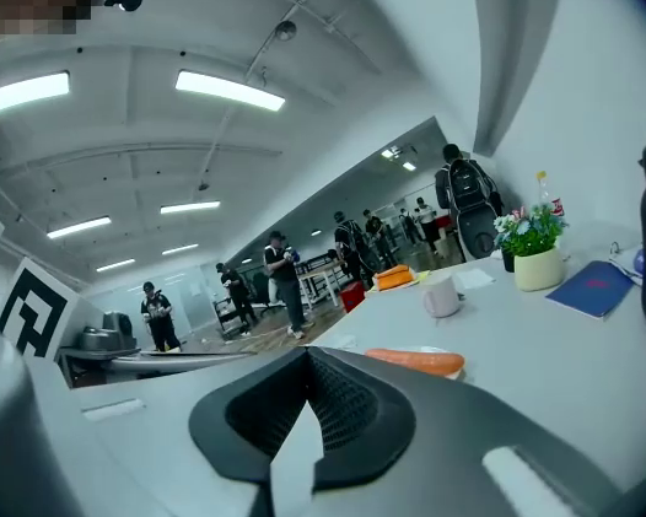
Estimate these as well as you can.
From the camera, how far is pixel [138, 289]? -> 3.53 m
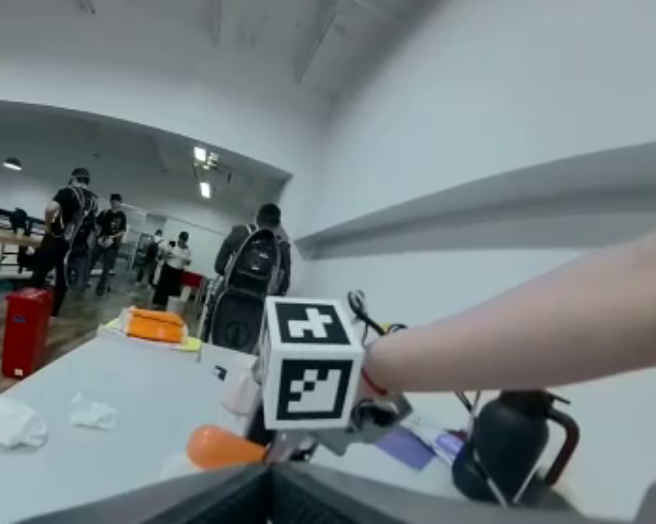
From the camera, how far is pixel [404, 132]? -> 1.48 m
